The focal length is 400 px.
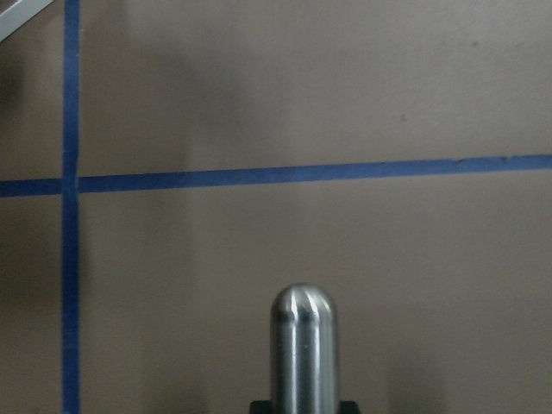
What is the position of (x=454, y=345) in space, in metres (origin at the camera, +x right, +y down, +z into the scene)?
(0.102, 0.078, 0.231)

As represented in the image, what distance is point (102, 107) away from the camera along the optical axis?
0.247m

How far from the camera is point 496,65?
0.257 metres

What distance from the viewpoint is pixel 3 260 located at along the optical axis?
9.13 inches

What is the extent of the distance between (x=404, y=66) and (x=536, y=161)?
101 millimetres

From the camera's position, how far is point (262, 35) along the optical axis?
256 mm

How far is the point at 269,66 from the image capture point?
0.254 meters

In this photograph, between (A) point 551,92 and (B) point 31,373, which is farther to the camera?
(A) point 551,92

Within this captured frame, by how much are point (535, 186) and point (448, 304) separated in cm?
9.2

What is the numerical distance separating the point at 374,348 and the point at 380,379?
0.018 metres

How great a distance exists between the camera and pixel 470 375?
0.750ft

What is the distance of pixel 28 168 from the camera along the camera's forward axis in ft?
0.788

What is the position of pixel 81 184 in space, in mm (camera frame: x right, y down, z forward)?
(-116, -15, 240)

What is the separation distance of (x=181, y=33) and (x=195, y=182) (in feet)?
0.321

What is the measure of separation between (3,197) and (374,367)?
0.782 ft

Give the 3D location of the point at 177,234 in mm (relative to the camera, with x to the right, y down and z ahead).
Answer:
(-58, 15, 236)

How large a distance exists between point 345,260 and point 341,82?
0.111 metres

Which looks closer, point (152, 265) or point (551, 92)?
point (152, 265)

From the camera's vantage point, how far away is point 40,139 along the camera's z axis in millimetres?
243

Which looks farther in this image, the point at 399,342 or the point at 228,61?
the point at 228,61

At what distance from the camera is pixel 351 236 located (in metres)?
0.239
